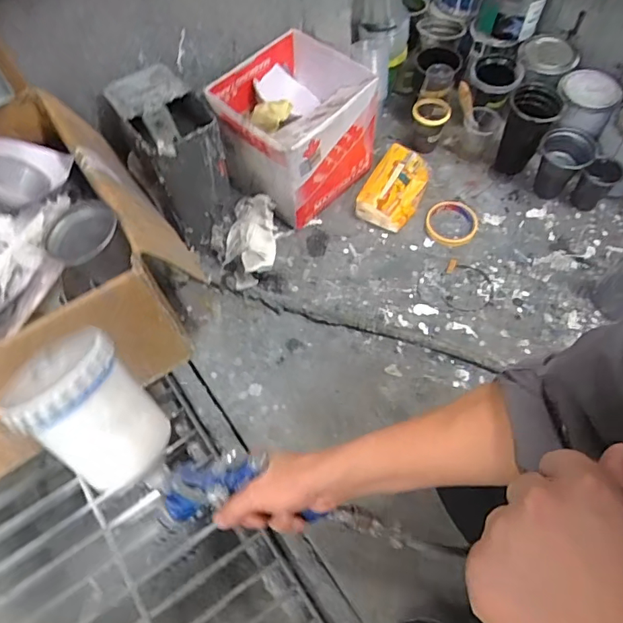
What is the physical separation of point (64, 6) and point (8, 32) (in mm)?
86

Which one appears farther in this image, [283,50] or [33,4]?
[283,50]

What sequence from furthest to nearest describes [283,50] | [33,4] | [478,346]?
[283,50]
[478,346]
[33,4]

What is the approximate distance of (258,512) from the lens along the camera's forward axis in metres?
0.475

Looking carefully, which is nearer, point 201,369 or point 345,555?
point 345,555

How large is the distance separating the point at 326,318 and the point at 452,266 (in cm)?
25.0

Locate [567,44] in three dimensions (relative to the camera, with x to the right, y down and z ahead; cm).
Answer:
(48.4, -50.5, 94.1)

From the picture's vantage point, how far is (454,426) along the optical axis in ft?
1.467

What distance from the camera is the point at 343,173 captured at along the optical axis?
0.909 m

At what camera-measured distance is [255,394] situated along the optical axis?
0.772 metres

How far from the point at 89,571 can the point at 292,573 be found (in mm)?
271

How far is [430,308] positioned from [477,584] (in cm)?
63.9

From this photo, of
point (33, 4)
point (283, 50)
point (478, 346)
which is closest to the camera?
point (33, 4)

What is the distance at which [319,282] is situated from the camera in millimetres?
879

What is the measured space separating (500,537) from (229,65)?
0.866m

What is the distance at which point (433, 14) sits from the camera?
0.977 m

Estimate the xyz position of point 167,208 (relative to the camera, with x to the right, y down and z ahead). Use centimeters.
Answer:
(-22.8, -16.3, 78.5)

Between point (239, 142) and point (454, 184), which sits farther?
point (454, 184)

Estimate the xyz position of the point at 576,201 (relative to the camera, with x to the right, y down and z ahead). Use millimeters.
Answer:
(505, -210, 948)

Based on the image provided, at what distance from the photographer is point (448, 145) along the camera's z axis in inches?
39.69

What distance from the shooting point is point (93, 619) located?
0.663 metres

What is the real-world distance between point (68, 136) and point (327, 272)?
1.466 ft

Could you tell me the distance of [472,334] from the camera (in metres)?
0.822
